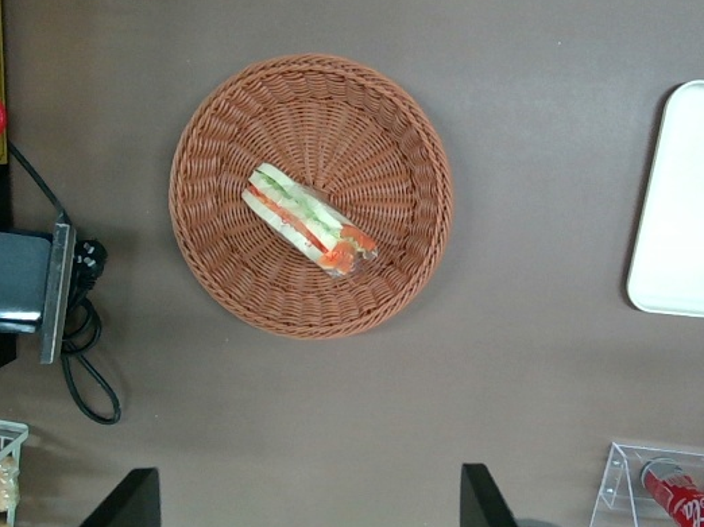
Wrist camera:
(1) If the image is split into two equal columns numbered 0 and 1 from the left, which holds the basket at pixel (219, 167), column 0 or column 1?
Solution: column 0
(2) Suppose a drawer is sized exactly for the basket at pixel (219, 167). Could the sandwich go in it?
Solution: yes
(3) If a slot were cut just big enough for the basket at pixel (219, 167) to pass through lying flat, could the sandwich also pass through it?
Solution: yes
